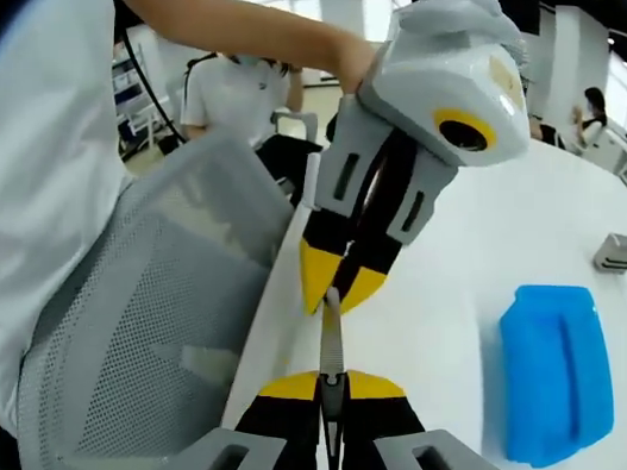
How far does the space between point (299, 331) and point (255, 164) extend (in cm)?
21.4

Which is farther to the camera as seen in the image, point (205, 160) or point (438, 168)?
point (205, 160)

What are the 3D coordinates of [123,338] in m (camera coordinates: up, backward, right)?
(-0.087, -0.162, -0.171)

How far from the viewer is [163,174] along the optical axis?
0.228m

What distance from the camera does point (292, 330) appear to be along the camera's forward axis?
231 mm

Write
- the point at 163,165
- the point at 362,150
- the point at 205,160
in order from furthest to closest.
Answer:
the point at 205,160 > the point at 163,165 > the point at 362,150

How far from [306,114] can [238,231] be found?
0.812 metres

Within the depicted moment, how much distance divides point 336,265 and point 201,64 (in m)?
0.966

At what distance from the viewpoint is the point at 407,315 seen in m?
0.225

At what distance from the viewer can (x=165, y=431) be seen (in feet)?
0.492

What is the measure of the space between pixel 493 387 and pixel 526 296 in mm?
90

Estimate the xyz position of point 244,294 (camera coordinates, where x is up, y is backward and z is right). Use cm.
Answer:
(-6.8, -28.0, -8.1)

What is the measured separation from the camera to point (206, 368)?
0.218 meters

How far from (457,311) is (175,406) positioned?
297 millimetres

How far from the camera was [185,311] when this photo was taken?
22.4cm

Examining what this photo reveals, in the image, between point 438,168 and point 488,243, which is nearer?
point 438,168

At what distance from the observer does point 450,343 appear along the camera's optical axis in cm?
19.6

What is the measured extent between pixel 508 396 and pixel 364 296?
0.588 feet

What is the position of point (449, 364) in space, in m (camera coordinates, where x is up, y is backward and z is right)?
(-0.117, -0.182, 0.122)

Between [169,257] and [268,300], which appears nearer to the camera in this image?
[169,257]

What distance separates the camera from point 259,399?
2.86 inches

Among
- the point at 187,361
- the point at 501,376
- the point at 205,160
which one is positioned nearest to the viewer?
the point at 501,376

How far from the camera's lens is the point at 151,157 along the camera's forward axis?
2.834 metres
